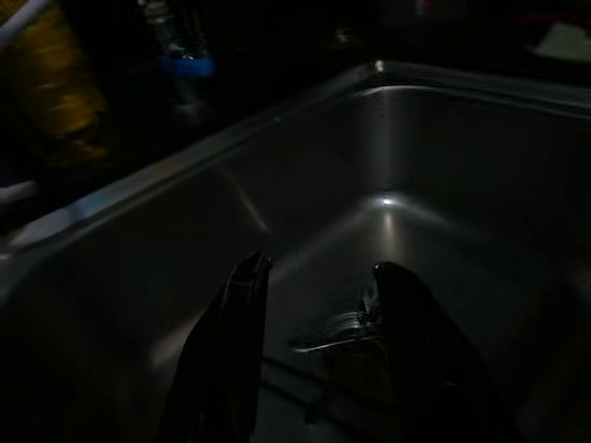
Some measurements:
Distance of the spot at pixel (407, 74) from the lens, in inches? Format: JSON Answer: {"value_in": 18.8}
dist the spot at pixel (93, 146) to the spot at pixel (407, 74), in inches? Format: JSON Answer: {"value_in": 14.8}
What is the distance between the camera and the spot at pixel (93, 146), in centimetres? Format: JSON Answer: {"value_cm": 37.6}
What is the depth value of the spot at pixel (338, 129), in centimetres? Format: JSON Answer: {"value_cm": 47.5}
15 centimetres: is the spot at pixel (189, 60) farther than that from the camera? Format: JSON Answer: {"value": true}
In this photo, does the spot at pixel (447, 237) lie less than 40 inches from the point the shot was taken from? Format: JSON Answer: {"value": true}
